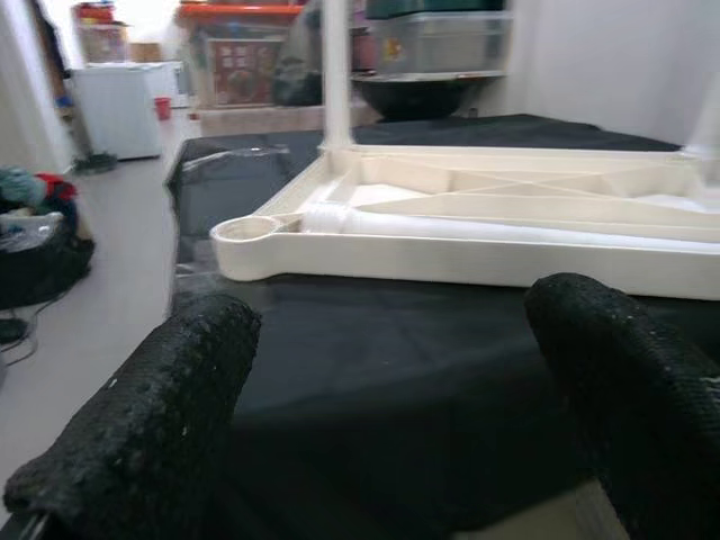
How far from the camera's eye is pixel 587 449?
81mm

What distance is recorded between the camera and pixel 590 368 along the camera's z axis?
0.08 m

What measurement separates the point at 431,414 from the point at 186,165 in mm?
594

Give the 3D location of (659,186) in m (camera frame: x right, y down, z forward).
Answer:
(0.330, -0.083, 0.510)

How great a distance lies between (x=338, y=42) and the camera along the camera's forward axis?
1.845 ft

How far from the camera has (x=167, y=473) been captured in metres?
0.06

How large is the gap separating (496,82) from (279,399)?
1.19 meters

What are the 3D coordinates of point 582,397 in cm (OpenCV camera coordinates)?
(3.8, 2.4, 8.0)

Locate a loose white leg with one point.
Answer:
[484, 228]

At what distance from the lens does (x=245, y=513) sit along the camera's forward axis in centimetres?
20.6

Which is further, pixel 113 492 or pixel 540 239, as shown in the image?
pixel 540 239

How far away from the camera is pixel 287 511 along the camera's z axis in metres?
0.21

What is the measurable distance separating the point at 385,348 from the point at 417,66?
3.288ft

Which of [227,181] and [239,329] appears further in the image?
[227,181]

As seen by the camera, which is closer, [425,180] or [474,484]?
[474,484]

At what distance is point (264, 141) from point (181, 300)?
595 mm

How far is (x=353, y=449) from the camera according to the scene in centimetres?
21.5

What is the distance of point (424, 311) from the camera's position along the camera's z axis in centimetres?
29.0
